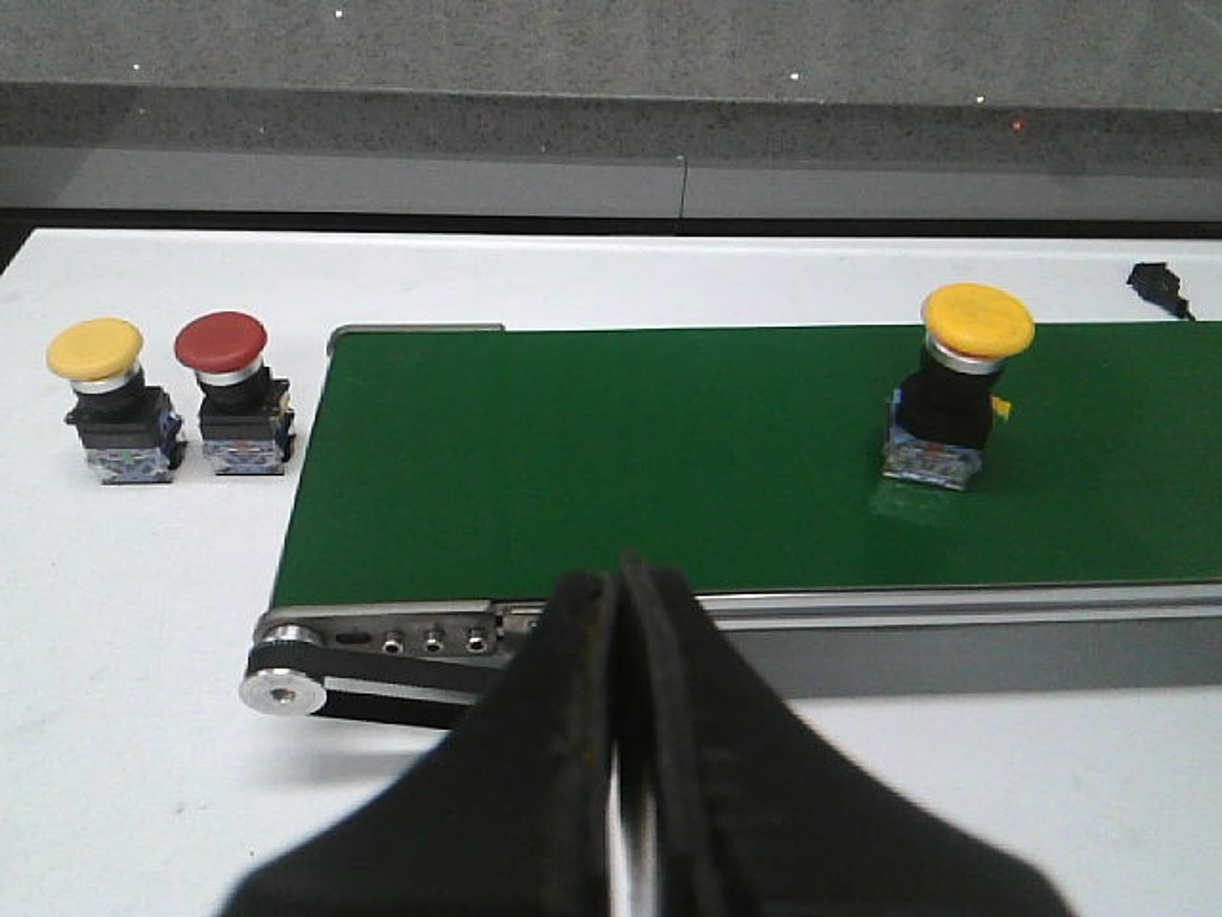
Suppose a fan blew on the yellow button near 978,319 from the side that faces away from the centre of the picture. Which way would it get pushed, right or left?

Left

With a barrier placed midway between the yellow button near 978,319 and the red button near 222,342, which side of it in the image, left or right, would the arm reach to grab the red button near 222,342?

Left

